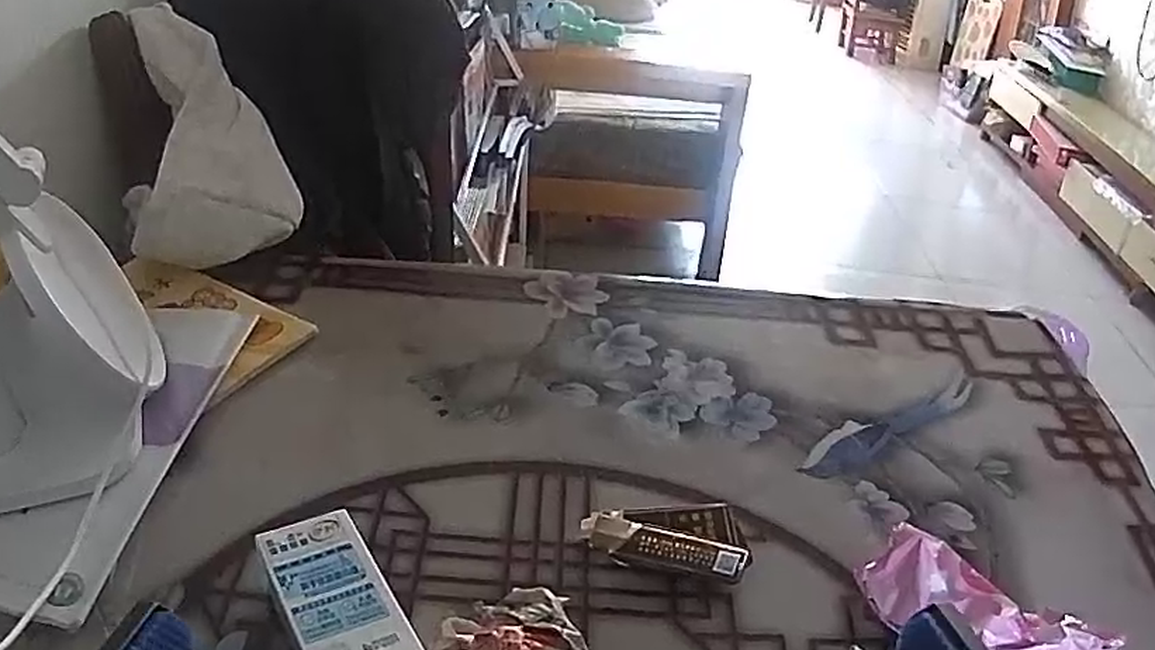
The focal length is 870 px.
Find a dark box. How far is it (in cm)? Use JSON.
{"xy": [680, 536], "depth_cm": 44.5}
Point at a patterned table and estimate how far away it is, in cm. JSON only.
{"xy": [688, 384], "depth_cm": 60.9}
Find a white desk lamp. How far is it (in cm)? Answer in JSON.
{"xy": [13, 327], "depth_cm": 45.6}
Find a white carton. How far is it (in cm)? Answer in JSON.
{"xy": [345, 623], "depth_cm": 37.9}
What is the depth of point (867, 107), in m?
3.696
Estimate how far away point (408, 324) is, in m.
0.650
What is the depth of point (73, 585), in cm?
41.1
